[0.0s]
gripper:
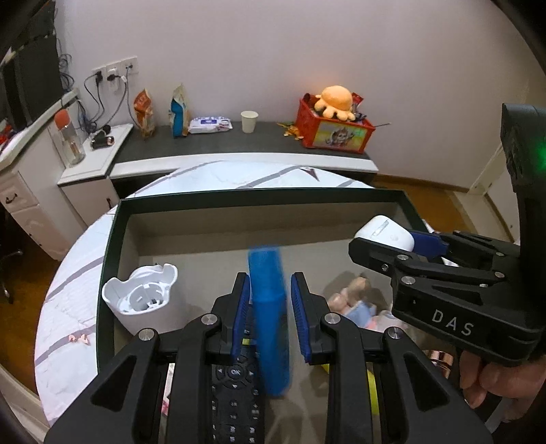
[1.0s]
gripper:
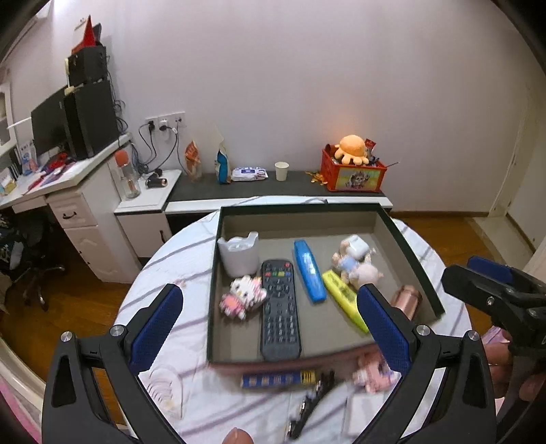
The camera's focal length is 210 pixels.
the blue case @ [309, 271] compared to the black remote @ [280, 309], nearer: the black remote
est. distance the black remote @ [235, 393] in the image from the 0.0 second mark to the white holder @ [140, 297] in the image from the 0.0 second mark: 90 mm
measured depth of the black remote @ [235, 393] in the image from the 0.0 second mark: 107 mm
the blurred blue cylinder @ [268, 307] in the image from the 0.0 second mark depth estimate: 128 mm
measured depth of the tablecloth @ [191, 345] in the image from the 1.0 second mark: 211 mm
